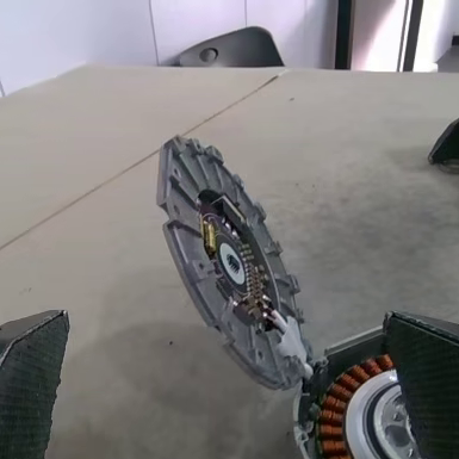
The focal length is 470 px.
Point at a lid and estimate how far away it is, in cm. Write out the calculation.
Position in the image: (224, 250)
Opposite edges: (174, 139), (289, 387)
Apparent size = sqrt((289 - 174)^2 + (387 - 139)^2) = 273 px
Actual size ≈ 8.2 cm
Distance = focal length * actual size / apparent size = 470 * 8.2 / 273 = 14.1 cm
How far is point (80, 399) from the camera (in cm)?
20.2
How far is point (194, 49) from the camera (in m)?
0.939
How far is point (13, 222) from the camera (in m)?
0.353
